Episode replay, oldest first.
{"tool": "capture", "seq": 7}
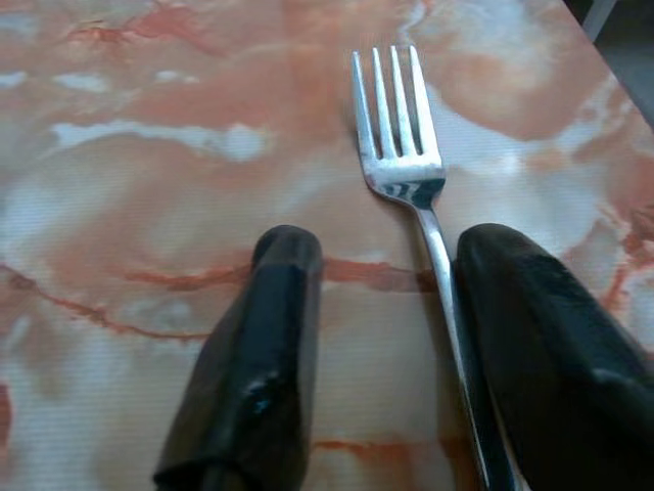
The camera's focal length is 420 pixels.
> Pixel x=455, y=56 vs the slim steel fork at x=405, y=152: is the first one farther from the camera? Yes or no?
Yes.
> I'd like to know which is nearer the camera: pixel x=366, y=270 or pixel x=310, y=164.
pixel x=366, y=270
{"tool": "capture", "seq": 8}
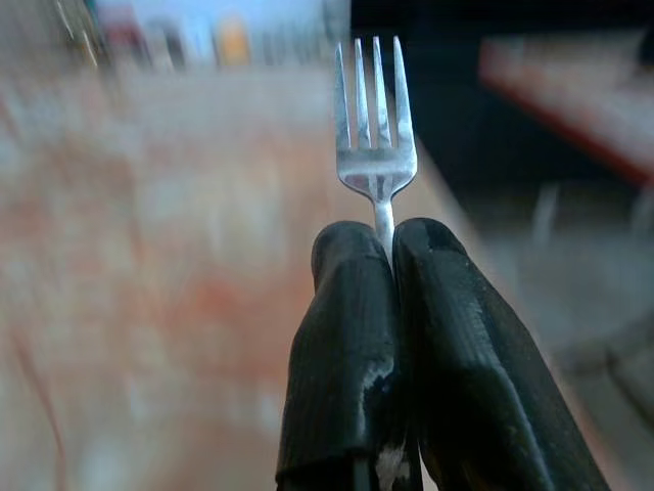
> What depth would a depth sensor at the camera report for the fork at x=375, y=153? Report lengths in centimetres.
12.1
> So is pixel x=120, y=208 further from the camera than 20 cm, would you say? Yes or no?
Yes.
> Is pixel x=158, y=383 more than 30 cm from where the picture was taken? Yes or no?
No.
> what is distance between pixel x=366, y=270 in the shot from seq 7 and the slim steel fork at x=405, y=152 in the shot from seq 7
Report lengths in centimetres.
4.2
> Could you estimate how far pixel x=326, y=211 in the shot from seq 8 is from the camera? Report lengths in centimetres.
32.4
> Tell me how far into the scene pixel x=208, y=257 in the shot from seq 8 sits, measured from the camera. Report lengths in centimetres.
27.9
